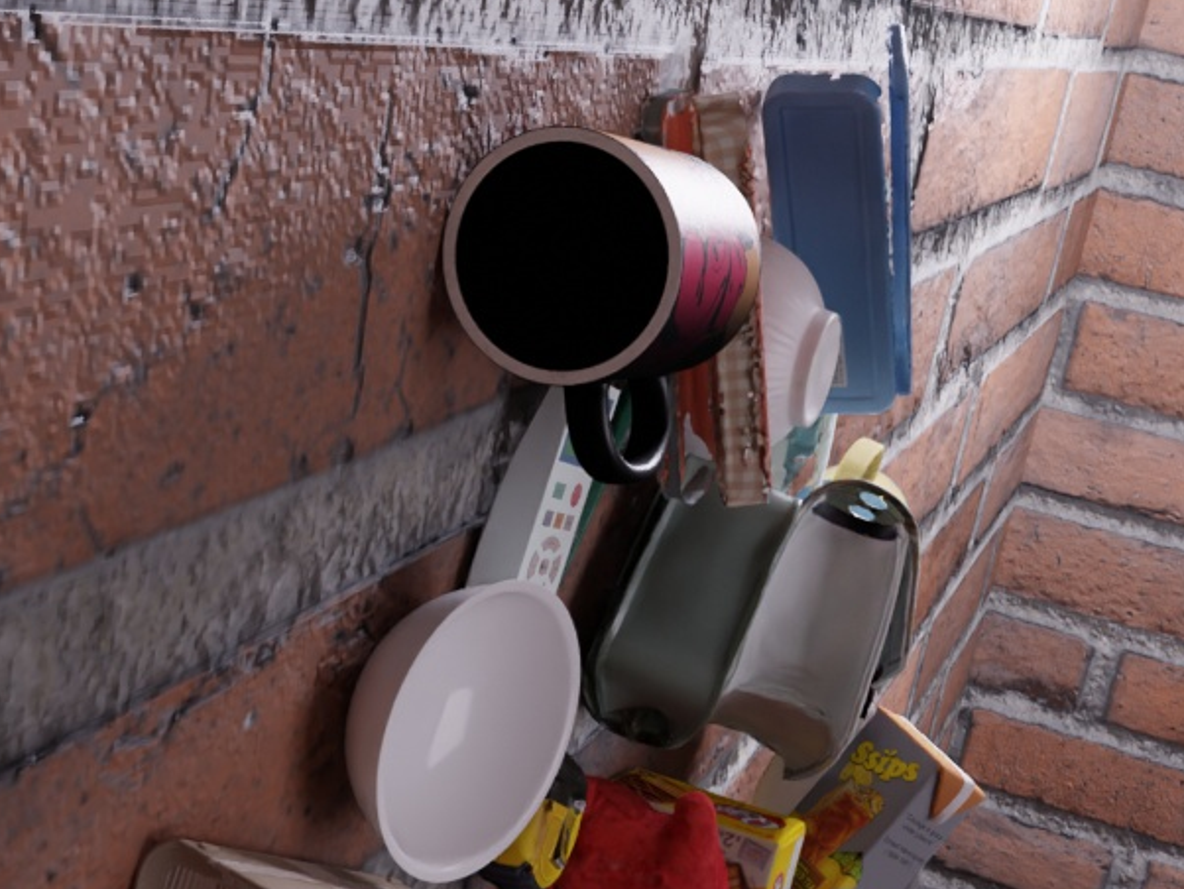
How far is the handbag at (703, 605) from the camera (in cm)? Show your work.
Opposite edges: (725, 504), (626, 739)
Actual size ≈ 12.4 cm
Size in the image = sqrt((725 - 626)^2 + (739 - 504)^2) = 255 px
Focal length ≈ 1800 px
Distance from the camera = focal length * actual size / size in the image = 1800 * 12.4 / 255 = 87.5 cm
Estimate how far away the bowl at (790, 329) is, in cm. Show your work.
Opposite edges: (764, 237), (789, 434)
Actual size ≈ 9.9 cm
Size in the image = sqrt((789 - 764)^2 + (434 - 237)^2) = 199 px
Distance from the camera = focal length * actual size / size in the image = 1800 * 9.9 / 199 = 89.5 cm
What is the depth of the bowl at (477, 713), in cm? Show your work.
Opposite edges: (460, 589), (458, 880)
Actual size ≈ 10.3 cm
Size in the image = sqrt((460 - 458)^2 + (880 - 589)^2) = 291 px
Distance from the camera = focal length * actual size / size in the image = 1800 * 10.3 / 291 = 63.7 cm
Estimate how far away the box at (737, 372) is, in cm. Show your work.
Opposite edges: (721, 94), (726, 504)
Actual size ≈ 17.7 cm
Size in the image = sqrt((726 - 721)^2 + (504 - 94)^2) = 410 px
Distance from the camera = focal length * actual size / size in the image = 1800 * 17.7 / 410 = 77.7 cm
